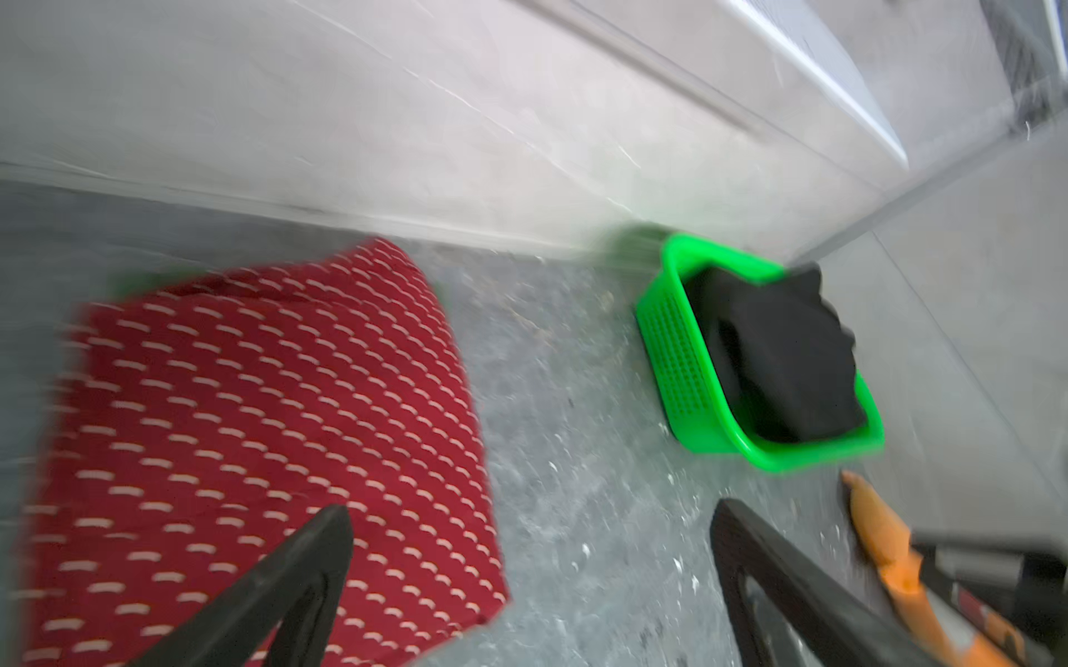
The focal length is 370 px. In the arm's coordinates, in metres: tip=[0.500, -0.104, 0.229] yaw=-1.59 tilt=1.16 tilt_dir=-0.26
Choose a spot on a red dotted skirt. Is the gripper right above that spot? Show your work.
Red dotted skirt: pixel (247, 440)
Where the gripper would land: (404, 569)
Gap right in the picture ≈ -0.089 m
Gap up in the picture ≈ 0.048 m
Picture right, in the arm's axes = (cos(yaw), sin(yaw)) = (cos(-1.59), sin(-1.59)) = (-0.019, -1.000)
Picture up, in the arm's axes = (-sin(yaw), cos(yaw)) = (1.000, -0.019)
Move = gap right × picture right + gap up × picture up = -0.089 × (-0.019, -1.000) + 0.048 × (1.000, -0.019) = (0.050, 0.088) m
New position = tip + move = (0.500, -0.104) + (0.050, 0.088) = (0.550, -0.016) m
Distance to move = √(0.050² + 0.088²) = 0.101 m
Lined up (within 0.02 m)? 0.101 ≥ 0.02, so no
